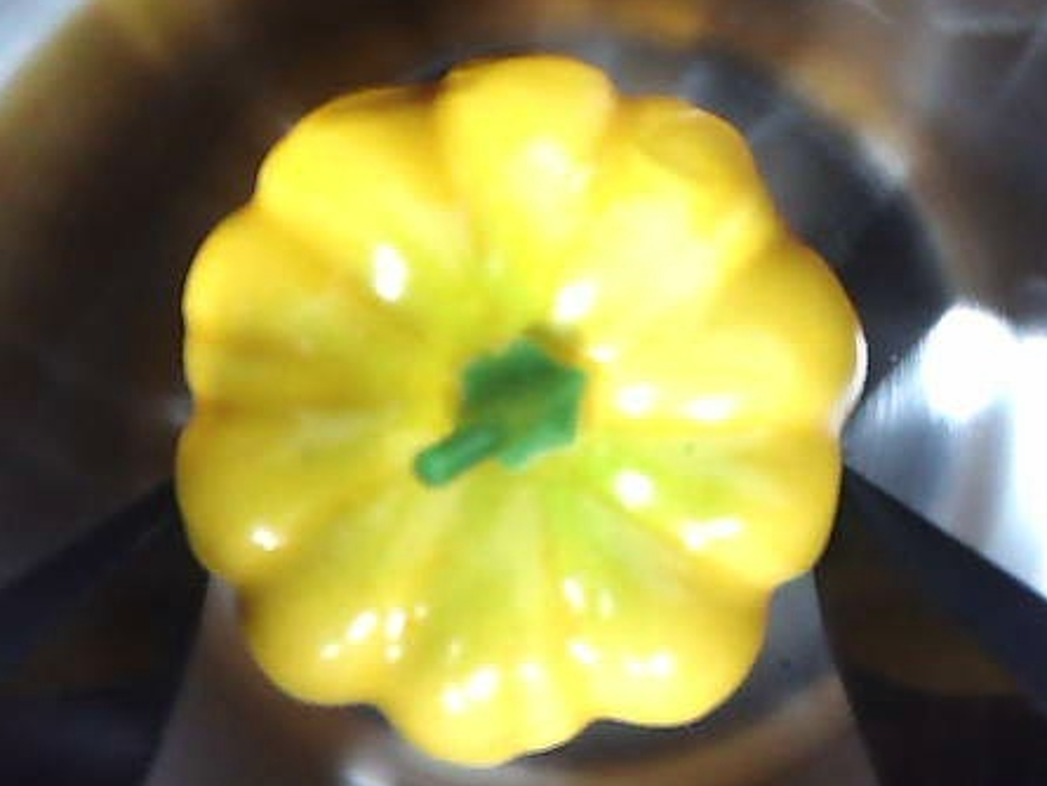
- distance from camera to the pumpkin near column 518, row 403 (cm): 10.3
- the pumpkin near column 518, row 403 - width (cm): 6.6
